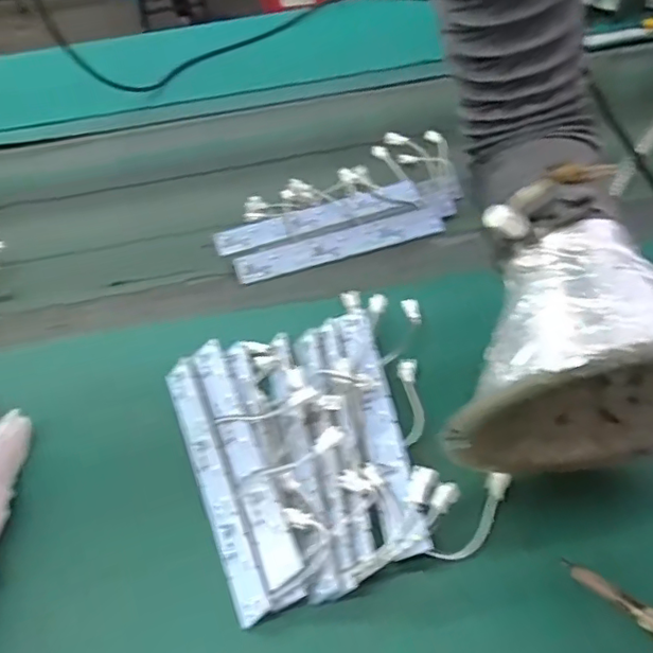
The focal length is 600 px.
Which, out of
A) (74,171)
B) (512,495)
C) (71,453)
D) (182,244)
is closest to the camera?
(512,495)

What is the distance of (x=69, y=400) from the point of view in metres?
0.461

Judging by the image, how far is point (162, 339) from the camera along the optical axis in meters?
0.510

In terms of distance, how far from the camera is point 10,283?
1.903 feet

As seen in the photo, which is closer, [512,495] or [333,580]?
[333,580]

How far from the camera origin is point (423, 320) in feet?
1.561

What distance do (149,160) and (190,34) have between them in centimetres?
33.3

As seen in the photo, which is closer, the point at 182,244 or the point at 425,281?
the point at 425,281

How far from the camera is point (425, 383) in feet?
1.446

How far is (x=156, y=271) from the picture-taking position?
56.9 centimetres

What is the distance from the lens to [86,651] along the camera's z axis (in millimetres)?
346

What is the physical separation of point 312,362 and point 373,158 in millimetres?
308

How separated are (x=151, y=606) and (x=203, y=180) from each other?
487mm

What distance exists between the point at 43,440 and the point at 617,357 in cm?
38.0

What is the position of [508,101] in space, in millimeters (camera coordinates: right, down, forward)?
(107, -132, 355)

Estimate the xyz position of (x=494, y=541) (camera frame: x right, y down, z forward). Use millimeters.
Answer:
(100, 128, 361)

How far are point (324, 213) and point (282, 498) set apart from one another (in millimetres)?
289

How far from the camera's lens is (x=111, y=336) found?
1.672 ft

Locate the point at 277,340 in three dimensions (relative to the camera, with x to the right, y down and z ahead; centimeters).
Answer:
(-3.7, 1.1, 45.6)

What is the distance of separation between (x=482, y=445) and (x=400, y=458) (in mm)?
61

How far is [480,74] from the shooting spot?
34.8 cm

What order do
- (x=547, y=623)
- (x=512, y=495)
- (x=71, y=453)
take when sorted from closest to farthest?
(x=547, y=623)
(x=512, y=495)
(x=71, y=453)

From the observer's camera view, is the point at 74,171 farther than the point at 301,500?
Yes
